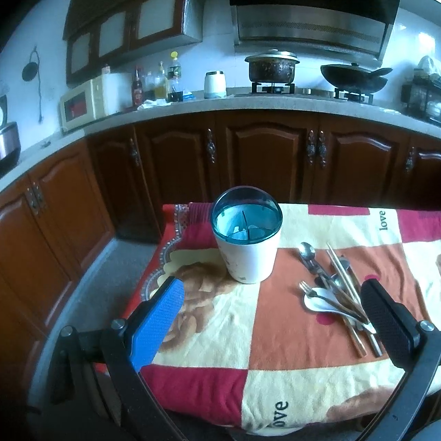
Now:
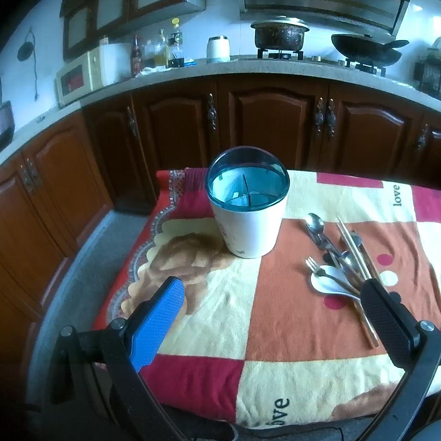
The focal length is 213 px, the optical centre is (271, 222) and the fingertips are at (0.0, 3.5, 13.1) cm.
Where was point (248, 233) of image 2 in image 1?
[248, 261]
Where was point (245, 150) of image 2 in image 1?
[243, 190]
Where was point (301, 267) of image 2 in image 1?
[295, 290]
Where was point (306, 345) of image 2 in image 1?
[301, 355]
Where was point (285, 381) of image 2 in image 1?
[284, 387]
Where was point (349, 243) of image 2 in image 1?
[337, 267]
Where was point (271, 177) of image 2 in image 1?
[266, 213]
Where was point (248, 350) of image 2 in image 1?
[250, 360]
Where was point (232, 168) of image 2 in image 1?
[232, 206]
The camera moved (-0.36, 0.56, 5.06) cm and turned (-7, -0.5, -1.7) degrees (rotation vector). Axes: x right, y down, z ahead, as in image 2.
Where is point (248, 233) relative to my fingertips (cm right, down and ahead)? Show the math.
Same point in image 1: (248, 261)
Lens distortion: small
Corrected for the turn = (248, 261) rotated by (7, 0.5, 1.7) degrees = (249, 234)
Shift in x = 249 - 248 = 1 px, too small to triangulate
Estimated depth ≈ 29.2 cm
Right of the camera = (x - centre x) × depth / focal length = (248 - 271) × 29.2 / 213 = -3.2 cm
Down from the camera = (y - centre y) × depth / focal length = (233 - 222) × 29.2 / 213 = 1.5 cm
Offset = (right, down, depth) - fingertips = (-3.2, 1.5, 29.2) - (0.0, 3.5, 13.1) = (-3.2, -2.0, 16.1) cm
Between the fingers? no
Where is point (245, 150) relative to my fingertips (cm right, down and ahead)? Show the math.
Same point in image 1: (243, 190)
Lens distortion: too large to triangulate
Estimated depth ≈ 32.1 cm
Right of the camera ≈ -4.2 cm
Down from the camera ≈ -11.3 cm
Offset = (right, down, depth) - fingertips = (-4.2, -11.3, 32.1) - (0.0, 3.5, 13.1) = (-4.2, -14.8, 19.0) cm
Between the fingers? no
